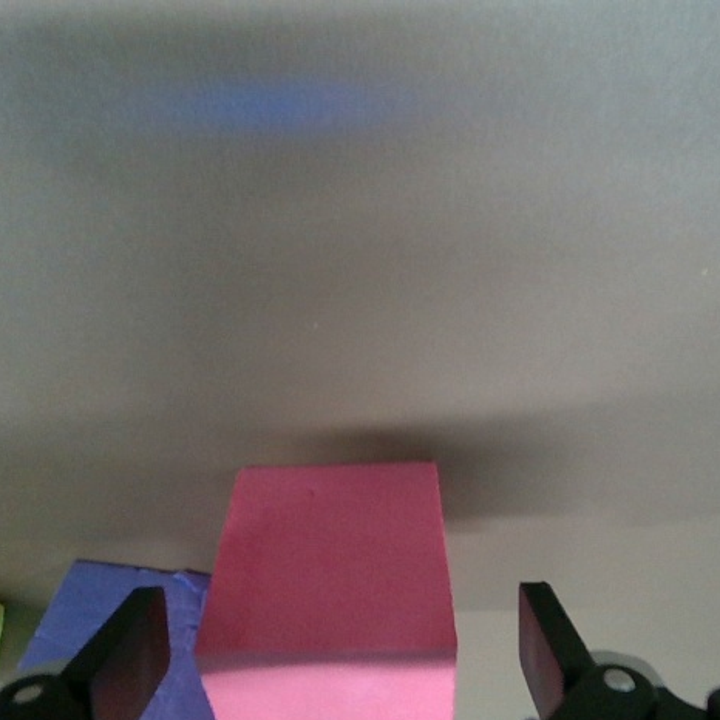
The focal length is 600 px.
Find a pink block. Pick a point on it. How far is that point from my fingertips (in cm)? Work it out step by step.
Where the fingertips would meet: pixel (344, 591), depth ≈ 16.4 cm
Pink block: pixel (326, 634), depth ≈ 13.1 cm
Forward = object depth - fingertip depth = 13.1 - 16.4 = -3.3 cm
Right of the fingertips ≈ -0.2 cm
Down from the fingertips ≈ -0.2 cm
Straight-line distance = √(forward² + right² + down²) = √((-3.3)² + (-0.2)² + (-0.2)²) = 3.3 cm
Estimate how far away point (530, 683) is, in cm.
13.7
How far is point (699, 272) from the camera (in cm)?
14.1
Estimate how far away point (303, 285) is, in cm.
14.5
